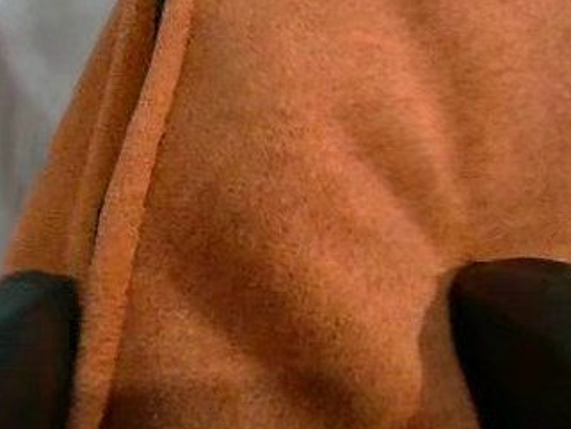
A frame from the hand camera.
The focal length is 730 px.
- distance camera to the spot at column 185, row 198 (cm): 8.8
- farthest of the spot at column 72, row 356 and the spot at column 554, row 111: spot at column 554, row 111
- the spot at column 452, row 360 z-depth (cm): 9.5
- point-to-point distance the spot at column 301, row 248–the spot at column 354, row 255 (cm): 0.8
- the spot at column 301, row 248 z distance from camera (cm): 8.6
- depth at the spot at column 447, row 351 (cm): 9.5
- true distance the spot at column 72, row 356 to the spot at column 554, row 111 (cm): 7.7
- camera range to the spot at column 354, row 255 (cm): 9.0
